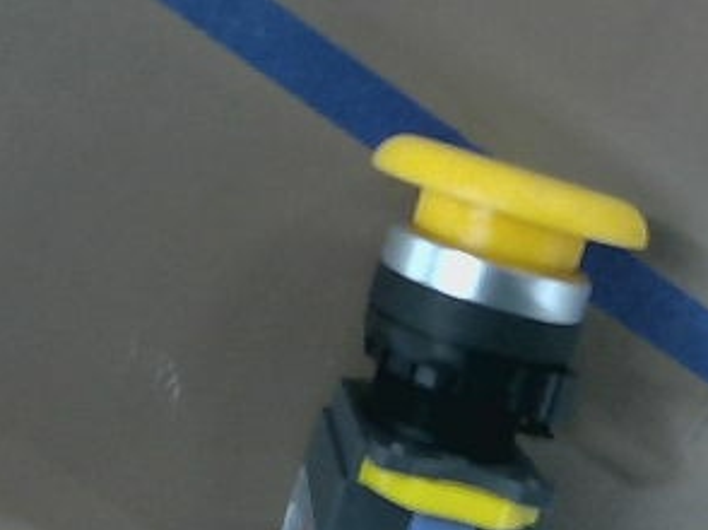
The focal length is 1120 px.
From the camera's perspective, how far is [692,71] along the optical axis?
0.175 meters

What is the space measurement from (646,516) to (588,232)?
61 millimetres

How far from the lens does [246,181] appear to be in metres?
0.170

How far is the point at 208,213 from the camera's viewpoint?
0.559 ft

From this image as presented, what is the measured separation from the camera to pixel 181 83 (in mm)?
167

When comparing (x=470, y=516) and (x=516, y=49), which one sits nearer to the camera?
(x=470, y=516)

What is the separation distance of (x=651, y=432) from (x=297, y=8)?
8.9cm

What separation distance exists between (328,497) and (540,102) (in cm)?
6.8

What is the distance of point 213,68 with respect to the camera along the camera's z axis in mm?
167

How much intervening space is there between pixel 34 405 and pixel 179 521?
0.029m

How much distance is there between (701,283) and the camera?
0.181 metres

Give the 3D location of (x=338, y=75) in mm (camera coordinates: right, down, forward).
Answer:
(-2, -29, 169)

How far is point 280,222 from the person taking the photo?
17.2 centimetres

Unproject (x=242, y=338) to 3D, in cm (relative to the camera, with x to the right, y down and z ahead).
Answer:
(-1.7, 1.1, 17.4)

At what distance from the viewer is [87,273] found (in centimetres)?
17.0

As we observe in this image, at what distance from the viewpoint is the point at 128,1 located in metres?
0.164

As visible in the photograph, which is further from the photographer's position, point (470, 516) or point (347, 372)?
point (347, 372)

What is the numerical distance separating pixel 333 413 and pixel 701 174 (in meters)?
0.070

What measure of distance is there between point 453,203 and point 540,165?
0.103 feet

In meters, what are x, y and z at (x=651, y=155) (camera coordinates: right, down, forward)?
(0.047, -0.017, 0.176)

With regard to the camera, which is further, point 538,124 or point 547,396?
point 538,124
